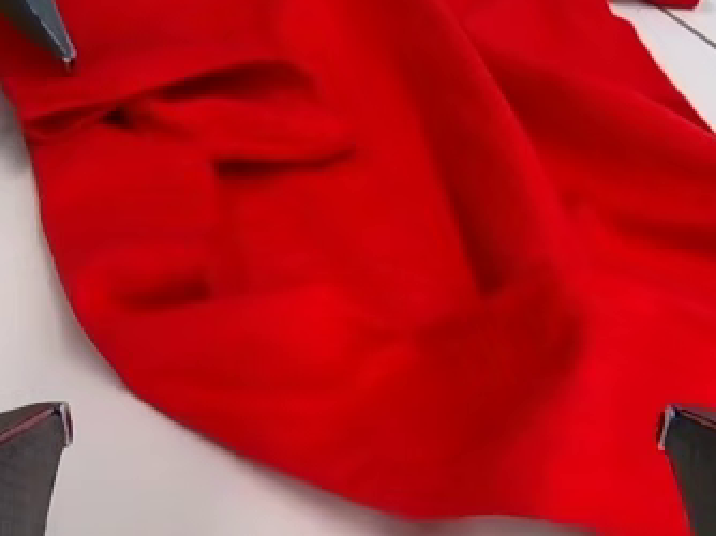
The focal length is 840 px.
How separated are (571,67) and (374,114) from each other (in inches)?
3.32

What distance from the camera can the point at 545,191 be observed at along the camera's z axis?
0.724 ft

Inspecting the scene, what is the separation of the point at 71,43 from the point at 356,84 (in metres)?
0.087

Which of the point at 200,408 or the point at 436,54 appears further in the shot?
the point at 436,54

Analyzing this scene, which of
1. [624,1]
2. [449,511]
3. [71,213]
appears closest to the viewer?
[449,511]

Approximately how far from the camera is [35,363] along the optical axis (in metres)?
0.190

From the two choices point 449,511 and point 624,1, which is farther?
point 624,1

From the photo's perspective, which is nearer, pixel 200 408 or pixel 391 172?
pixel 200 408

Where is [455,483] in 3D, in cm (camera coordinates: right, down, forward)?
(1.9, 4.2, 16.2)

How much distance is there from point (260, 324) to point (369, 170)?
0.074 meters

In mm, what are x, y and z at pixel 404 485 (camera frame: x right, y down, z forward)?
(9, 44, 166)

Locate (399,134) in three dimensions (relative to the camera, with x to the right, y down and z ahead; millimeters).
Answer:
(12, -40, 258)

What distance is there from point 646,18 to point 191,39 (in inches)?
7.31

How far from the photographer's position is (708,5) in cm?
35.7

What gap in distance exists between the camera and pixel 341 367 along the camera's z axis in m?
0.186

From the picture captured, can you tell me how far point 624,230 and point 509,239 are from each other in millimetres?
53

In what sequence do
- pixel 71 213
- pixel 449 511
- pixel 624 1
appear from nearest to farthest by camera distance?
1. pixel 449 511
2. pixel 71 213
3. pixel 624 1

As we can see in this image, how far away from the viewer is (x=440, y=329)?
0.650 ft

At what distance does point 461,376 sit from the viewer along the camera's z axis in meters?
0.184

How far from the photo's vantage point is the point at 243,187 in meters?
0.232

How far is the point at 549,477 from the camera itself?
0.501ft

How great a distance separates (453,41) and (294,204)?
0.080 metres

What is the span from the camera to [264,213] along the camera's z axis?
0.741 feet
